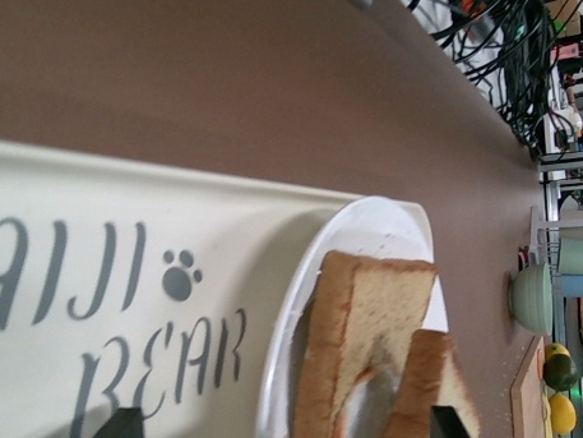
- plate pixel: <382, 225>
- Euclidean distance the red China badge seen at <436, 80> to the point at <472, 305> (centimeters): Not found.
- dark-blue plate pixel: No dark-blue plate visible.
